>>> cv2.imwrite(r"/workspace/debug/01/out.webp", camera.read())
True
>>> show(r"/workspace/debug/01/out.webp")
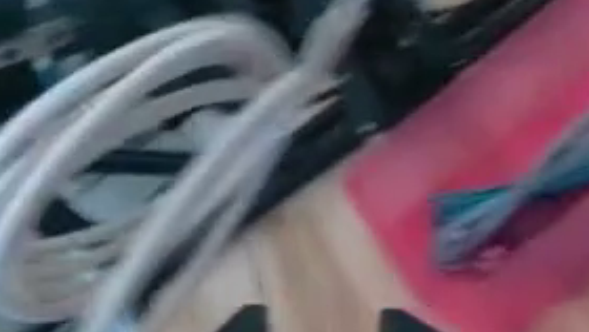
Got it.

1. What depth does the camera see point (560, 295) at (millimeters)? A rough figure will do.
457
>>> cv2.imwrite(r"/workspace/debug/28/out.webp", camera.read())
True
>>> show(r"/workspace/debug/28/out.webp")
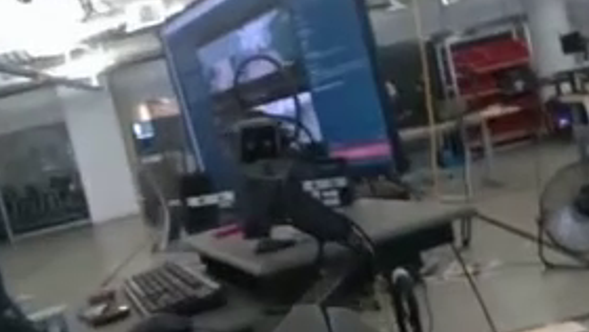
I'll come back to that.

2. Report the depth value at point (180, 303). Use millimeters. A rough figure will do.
1269
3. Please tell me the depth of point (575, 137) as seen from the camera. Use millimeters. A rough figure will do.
5543
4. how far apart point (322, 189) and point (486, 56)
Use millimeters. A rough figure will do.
5045
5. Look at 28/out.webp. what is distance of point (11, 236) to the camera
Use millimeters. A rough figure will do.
4960
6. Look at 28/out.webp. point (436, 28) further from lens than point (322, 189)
Yes.
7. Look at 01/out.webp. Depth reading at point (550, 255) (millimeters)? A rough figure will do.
433
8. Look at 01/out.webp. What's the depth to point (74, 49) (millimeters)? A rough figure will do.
276
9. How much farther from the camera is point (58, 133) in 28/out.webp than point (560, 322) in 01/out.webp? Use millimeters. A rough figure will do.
4491
